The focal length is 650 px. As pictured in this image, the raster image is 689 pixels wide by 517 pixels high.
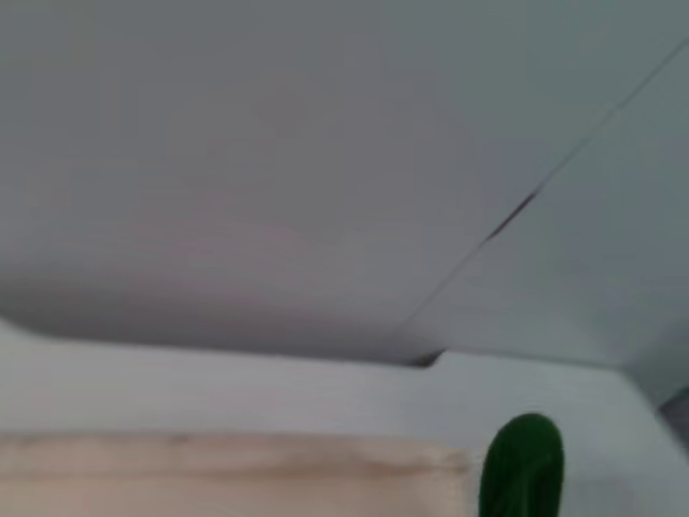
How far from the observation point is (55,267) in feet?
1.184

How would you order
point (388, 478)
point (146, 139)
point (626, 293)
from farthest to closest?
1. point (626, 293)
2. point (388, 478)
3. point (146, 139)

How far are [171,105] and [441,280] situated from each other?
251mm

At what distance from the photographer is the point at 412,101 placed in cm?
36.8

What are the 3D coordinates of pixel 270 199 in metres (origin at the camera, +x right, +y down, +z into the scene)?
(-0.038, -0.035, 0.377)

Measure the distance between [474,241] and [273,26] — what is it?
0.226 metres

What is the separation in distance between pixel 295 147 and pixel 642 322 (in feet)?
1.474

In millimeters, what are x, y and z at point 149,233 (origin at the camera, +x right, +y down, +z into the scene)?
(-103, -15, 362)

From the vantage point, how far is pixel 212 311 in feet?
1.380

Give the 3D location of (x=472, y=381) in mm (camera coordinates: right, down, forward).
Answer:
(117, 104, 569)

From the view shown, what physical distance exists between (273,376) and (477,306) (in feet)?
0.597

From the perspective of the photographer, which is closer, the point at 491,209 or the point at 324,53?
the point at 324,53

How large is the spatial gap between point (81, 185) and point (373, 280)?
0.207 metres

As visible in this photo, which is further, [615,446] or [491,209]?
[615,446]

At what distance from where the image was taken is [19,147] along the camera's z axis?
308 mm

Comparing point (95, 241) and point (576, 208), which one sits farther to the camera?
point (576, 208)

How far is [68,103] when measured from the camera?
301 mm

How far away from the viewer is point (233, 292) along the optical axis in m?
0.416

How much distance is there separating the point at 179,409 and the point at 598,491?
37.5cm

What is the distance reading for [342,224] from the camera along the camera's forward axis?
414 mm

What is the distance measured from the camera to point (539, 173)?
1.462 ft

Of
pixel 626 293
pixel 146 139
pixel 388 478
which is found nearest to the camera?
pixel 146 139

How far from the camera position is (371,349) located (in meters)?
0.518
